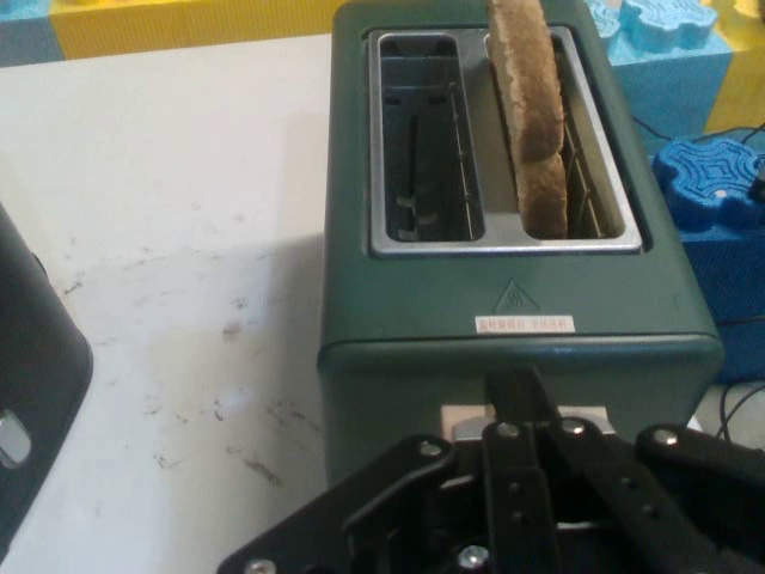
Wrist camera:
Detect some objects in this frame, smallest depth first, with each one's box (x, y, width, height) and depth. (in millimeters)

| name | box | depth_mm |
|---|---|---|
| green toaster | [318, 0, 405, 482] | 234 |
| brown bread slice | [489, 0, 78, 239] | 237 |
| black plastic object | [0, 206, 92, 351] | 352 |
| black plastic object | [380, 36, 104, 206] | 384 |
| blue toy block | [653, 139, 112, 244] | 795 |
| blue toy block | [0, 0, 63, 67] | 843 |
| yellow toy block | [50, 0, 147, 60] | 846 |
| blue toy block | [588, 0, 145, 154] | 1024 |

